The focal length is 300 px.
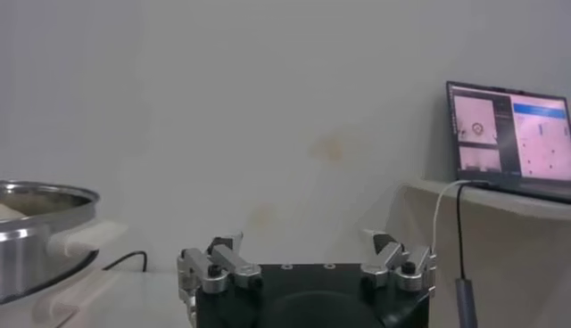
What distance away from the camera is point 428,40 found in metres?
0.716

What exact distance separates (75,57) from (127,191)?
1.018ft

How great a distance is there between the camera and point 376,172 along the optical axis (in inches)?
27.88

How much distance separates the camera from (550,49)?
2.501ft

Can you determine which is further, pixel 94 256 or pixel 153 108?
pixel 153 108

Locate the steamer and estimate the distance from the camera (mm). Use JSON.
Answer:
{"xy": [36, 233], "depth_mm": 275}

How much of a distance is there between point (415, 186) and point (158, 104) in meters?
0.608

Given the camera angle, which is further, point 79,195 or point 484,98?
point 484,98

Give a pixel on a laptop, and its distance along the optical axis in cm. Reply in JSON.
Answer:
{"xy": [508, 134], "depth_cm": 69.9}

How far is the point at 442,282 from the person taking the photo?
0.589 meters

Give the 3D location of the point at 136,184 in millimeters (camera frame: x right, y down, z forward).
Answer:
(-342, 39, 663)

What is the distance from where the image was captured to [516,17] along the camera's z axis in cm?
74.8

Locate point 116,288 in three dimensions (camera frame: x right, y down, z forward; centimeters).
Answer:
(-34.5, 24.2, 58.7)

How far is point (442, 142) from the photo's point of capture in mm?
729

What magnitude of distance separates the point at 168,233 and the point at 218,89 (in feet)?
1.142

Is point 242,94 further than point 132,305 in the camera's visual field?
Yes

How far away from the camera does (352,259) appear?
0.724m

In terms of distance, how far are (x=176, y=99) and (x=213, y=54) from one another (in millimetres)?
132

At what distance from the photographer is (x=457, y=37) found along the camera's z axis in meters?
0.726
